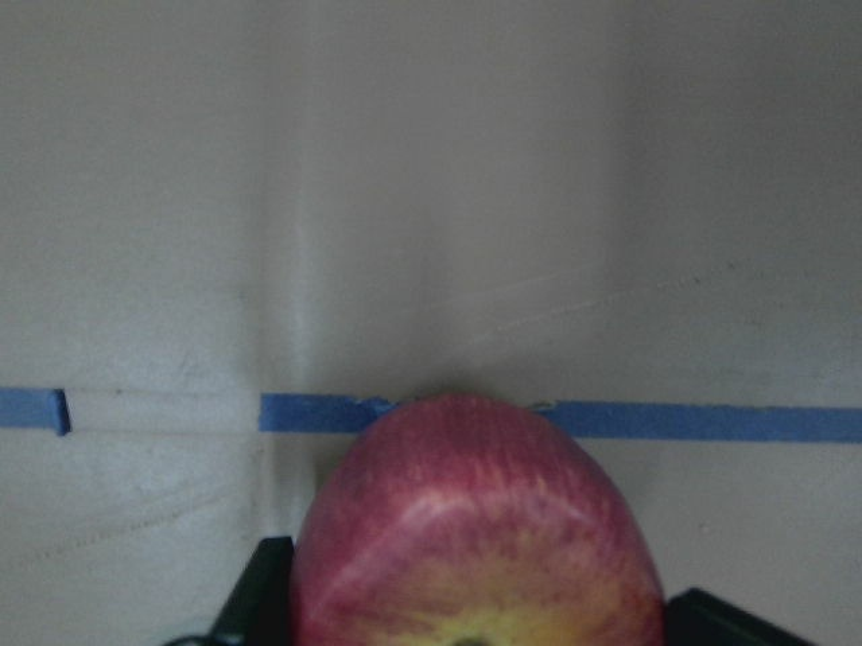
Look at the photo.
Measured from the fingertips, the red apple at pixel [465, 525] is 52 mm away.
